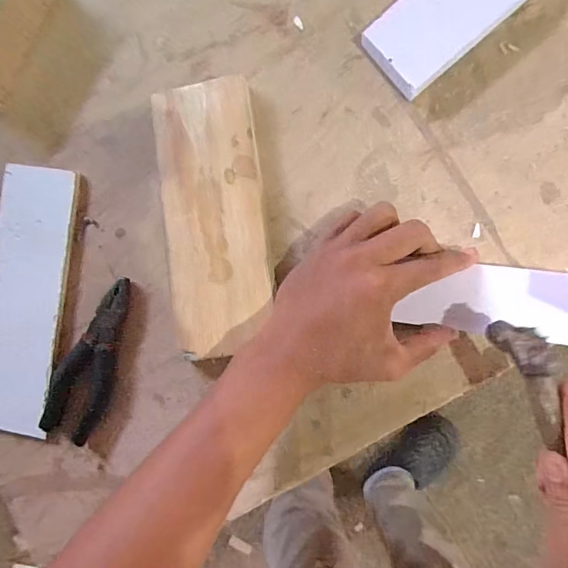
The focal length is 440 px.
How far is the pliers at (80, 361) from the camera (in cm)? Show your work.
Edge pixels: (125, 277), (74, 444)
True span across the line of sight ≈ 15.4 cm
Span in the image = √((125 − 74)² + (444 − 277)²) = 175 px
Depth = focal length × true span / span in the image = 440 × 15.4 / 175 = 38.7 cm
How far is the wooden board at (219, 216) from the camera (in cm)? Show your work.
Edge pixels: (200, 82), (232, 355)
True span across the line of sight ≈ 22.9 cm
Span in the image = √((232 − 200)² + (355 − 82)²) = 275 px
Depth = focal length × true span / span in the image = 440 × 22.9 / 275 = 36.6 cm
